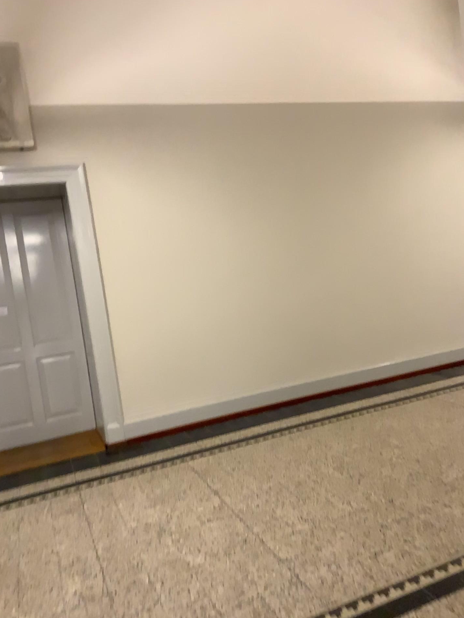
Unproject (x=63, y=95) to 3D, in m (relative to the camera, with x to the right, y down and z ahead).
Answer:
(-1.44, -1.82, 4.45)

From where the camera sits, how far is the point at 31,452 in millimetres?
4576

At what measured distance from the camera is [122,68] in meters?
4.62

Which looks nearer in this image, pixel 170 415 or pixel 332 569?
pixel 332 569

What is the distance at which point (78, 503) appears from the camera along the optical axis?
352cm

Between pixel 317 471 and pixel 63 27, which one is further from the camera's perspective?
pixel 63 27

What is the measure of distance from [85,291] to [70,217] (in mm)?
640

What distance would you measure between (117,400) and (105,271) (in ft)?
3.78

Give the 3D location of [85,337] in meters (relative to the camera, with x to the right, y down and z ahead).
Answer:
(-1.29, 0.25, 4.61)

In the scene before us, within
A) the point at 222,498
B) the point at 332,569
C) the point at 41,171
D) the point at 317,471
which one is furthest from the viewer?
the point at 41,171

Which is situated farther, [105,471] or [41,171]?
[41,171]

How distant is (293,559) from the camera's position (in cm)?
254

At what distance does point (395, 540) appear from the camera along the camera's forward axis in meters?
2.61

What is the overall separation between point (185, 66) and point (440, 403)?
12.5ft

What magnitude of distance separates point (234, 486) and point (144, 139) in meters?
3.08

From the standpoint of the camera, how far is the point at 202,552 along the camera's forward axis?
2712mm

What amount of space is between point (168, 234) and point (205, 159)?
2.66ft

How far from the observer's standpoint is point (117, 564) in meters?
2.69

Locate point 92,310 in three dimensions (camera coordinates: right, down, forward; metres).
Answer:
(-1.21, 0.01, 4.54)

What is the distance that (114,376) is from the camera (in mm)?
4630

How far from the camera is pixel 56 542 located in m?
3.01

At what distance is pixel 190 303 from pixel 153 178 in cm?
118

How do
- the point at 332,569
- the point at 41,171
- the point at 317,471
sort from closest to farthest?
the point at 332,569 → the point at 317,471 → the point at 41,171
